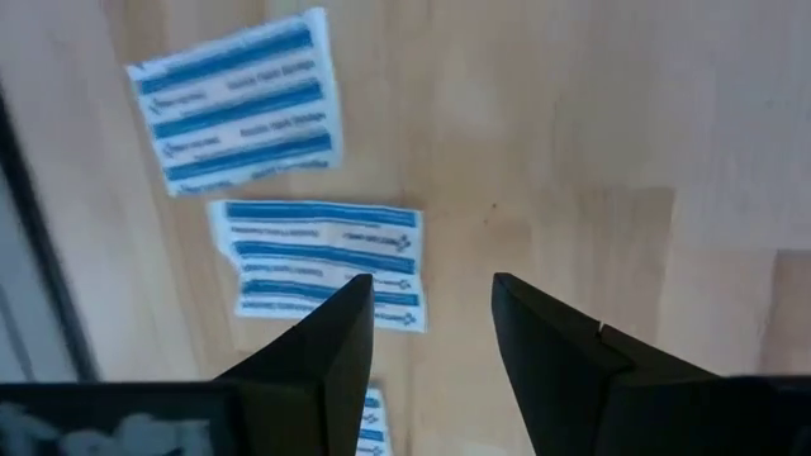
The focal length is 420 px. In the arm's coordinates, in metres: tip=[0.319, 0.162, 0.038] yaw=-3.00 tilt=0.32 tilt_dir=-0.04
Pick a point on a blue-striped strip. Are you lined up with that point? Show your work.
Blue-striped strip: at (292, 39)
Spot straight below the gripper: (472, 242)
Gap right in the picture ≈ -0.066 m
Gap up in the picture ≈ 0.070 m
Picture right, in the arm's axes = (cos(yaw), sin(yaw)) = (cos(-3.00), sin(-3.00)) = (-0.990, -0.141)
Picture up, in the arm's axes = (-sin(yaw), cos(yaw)) = (0.141, -0.990)
Move = gap right × picture right + gap up × picture up = -0.066 × (-0.990, -0.141) + 0.070 × (0.141, -0.990) = (0.075, -0.060) m
Goal = tip + move = (0.319, 0.162) + (0.075, -0.060) = (0.394, 0.102) m
Length of the move = √(0.075² + (-0.060)²) = 0.096 m
Lined up (within 0.02 m)? 0.096 ≥ 0.02, so no
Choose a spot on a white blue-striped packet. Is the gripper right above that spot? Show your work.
White blue-striped packet: at (375, 437)
Spot straight below the gripper: (472, 242)
Gap right in the picture ≈ -0.039 m
Gap up in the picture ≈ -0.101 m
Picture right, in the arm's axes = (cos(yaw), sin(yaw)) = (cos(-3.00), sin(-3.00)) = (-0.990, -0.141)
Picture up, in the arm's axes = (-sin(yaw), cos(yaw)) = (0.141, -0.990)
Move = gap right × picture right + gap up × picture up = -0.039 × (-0.990, -0.141) + (-0.101) × (0.141, -0.990) = (0.024, 0.105) m
Goal = tip + move = (0.319, 0.162) + (0.024, 0.105) = (0.343, 0.267) m
Length of the move = √(0.024² + 0.105²) = 0.108 m
Lined up (within 0.02 m)? 0.108 ≥ 0.02, so no
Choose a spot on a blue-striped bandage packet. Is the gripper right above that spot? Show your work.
Blue-striped bandage packet: at (237, 96)
Spot straight below the gripper: (472, 242)
Gap right in the picture ≈ -0.091 m
Gap up in the picture ≈ 0.051 m
Picture right, in the arm's axes = (cos(yaw), sin(yaw)) = (cos(-3.00), sin(-3.00)) = (-0.990, -0.141)
Picture up, in the arm's axes = (-sin(yaw), cos(yaw)) = (0.141, -0.990)
Move = gap right × picture right + gap up × picture up = -0.091 × (-0.990, -0.141) + 0.051 × (0.141, -0.990) = (0.097, -0.038) m
Goal = tip + move = (0.319, 0.162) + (0.097, -0.038) = (0.416, 0.124) m
Length of the move = √(0.097² + (-0.038)²) = 0.104 m
Lined up (within 0.02 m)? 0.104 ≥ 0.02, so no
